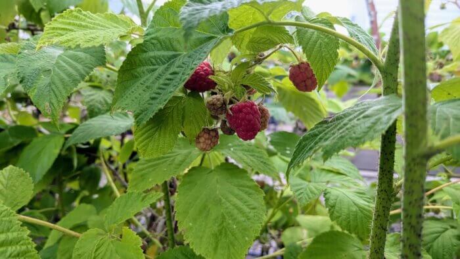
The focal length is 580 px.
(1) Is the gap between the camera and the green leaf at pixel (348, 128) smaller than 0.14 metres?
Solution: No
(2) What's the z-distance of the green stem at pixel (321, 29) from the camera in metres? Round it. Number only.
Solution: 0.31
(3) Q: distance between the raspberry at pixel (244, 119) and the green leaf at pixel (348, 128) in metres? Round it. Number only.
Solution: 0.08
